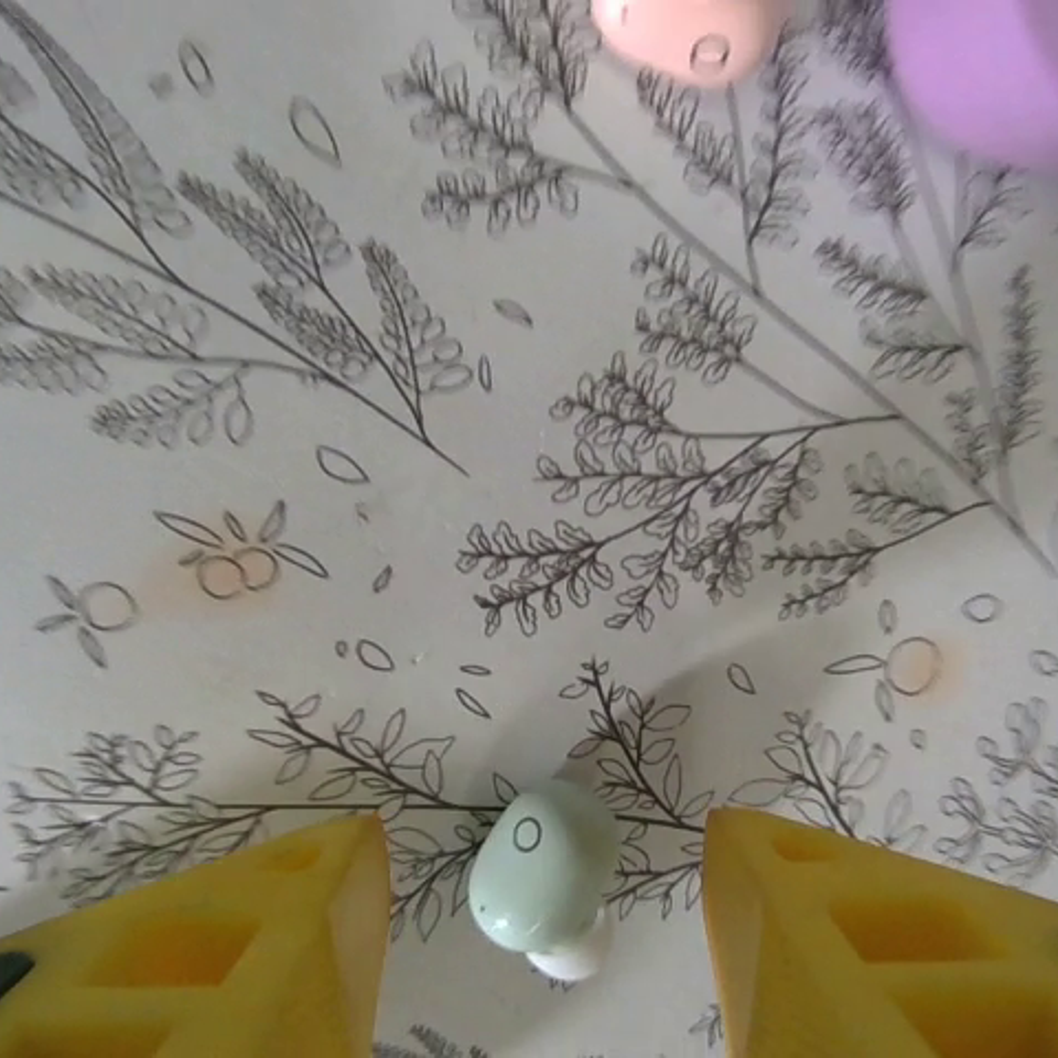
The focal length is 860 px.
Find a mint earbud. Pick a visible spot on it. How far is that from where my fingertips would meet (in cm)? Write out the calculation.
Where the fingertips would meet: at (548, 856), depth ≈ 9.3 cm
Mint earbud: at (545, 878), depth ≈ 10.5 cm
Ahead = object depth - fingertip depth = 10.5 - 9.3 = 1.2 cm
Right of the fingertips ≈ 0.0 cm
Down from the fingertips ≈ 0.7 cm
Distance = √(ahead² + right² + down²) = √(1.2² + 0.0² + 0.7²) = 1.4 cm
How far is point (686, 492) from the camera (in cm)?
11.2
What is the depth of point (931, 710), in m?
0.13
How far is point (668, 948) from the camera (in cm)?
12.4
